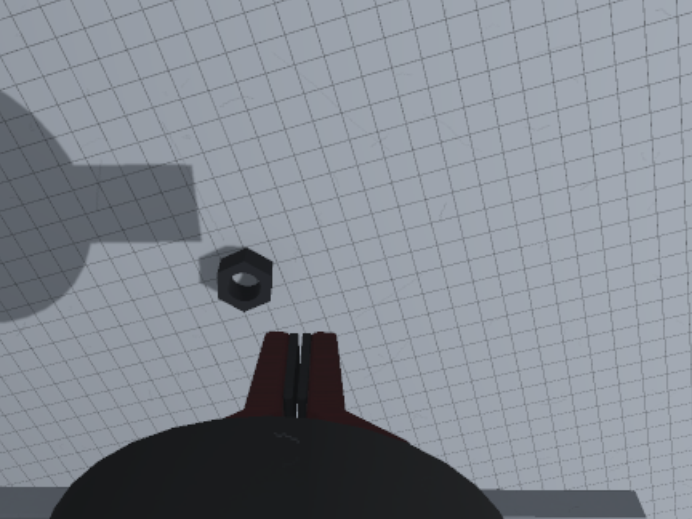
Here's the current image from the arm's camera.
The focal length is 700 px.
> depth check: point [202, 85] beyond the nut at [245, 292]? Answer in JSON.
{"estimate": false}
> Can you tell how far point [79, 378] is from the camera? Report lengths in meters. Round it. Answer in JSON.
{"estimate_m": 0.24}
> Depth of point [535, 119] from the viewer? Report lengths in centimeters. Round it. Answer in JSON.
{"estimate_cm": 19}
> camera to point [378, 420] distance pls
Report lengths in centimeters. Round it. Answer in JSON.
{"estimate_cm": 25}
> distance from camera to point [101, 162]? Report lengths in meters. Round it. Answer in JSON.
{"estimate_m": 0.20}
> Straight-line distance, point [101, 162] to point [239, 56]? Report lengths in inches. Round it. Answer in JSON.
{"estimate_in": 2}
